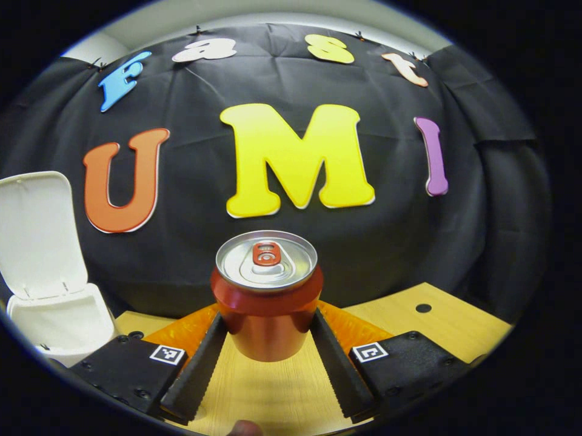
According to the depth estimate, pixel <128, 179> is 34.0 cm from the camera.
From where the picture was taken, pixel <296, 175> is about 39.6 cm away.
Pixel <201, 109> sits 37.4 cm from the camera.
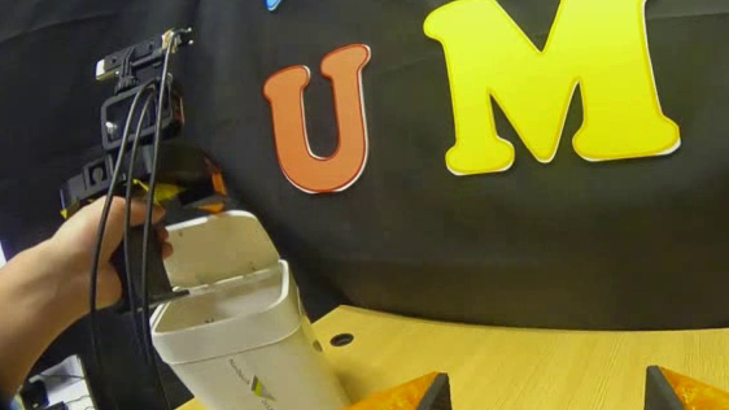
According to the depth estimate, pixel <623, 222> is 48.2 cm from the camera.
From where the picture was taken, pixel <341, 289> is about 95.6 cm away.
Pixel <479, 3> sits 53.7 cm from the camera.
